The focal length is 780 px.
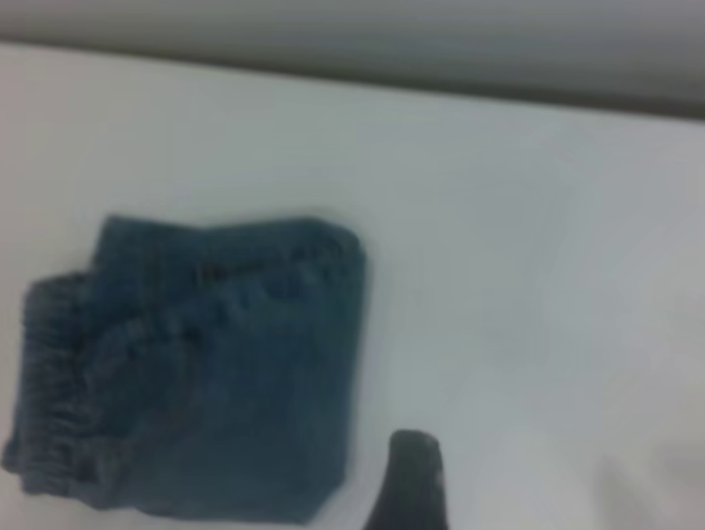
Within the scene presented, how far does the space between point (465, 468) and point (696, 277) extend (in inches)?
7.75

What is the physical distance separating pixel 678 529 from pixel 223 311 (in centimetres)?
33.3

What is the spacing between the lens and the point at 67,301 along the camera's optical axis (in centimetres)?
59.7

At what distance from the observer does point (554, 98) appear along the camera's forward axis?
0.677 meters

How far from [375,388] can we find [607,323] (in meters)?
0.165

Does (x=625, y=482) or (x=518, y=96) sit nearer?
(x=625, y=482)

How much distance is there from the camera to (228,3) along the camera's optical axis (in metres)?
0.639

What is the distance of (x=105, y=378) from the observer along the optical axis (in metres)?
0.574

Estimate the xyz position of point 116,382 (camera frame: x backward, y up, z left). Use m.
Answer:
(-0.574, -0.086, 0.172)

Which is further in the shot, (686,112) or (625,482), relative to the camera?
(686,112)

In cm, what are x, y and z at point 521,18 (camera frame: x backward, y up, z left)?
(-57.5, 17.9, -12.2)

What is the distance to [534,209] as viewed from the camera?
56.2 cm

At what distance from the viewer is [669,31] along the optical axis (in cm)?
55.4

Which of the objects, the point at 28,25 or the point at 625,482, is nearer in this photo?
the point at 625,482

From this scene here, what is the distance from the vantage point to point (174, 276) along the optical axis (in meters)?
0.595

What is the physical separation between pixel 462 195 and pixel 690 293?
0.168 metres

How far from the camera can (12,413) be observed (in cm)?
63.4

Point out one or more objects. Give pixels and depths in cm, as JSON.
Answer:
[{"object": "pants", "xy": [202, 359], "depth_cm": 57.1}]
